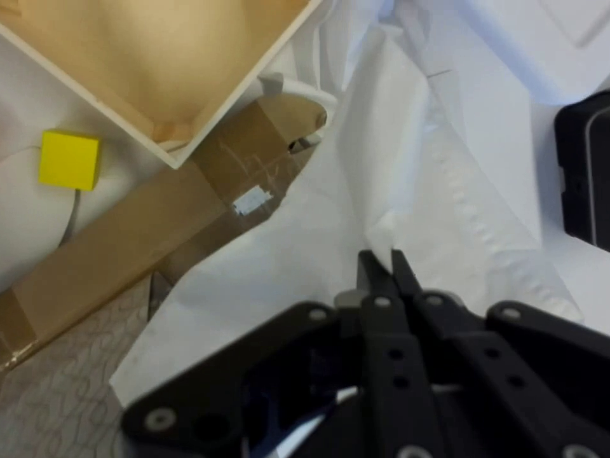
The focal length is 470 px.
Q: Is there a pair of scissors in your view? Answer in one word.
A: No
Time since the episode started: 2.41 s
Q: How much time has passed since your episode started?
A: It has been 2.41 seconds since the episode started.
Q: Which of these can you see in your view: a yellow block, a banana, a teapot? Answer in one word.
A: Block
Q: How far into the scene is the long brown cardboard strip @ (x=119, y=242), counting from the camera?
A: Roughly 284 millimeters.
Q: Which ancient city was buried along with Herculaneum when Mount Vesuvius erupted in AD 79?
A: The city of Pompeii was buried along with Herculaneum.
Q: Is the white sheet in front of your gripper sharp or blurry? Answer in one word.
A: Blurry
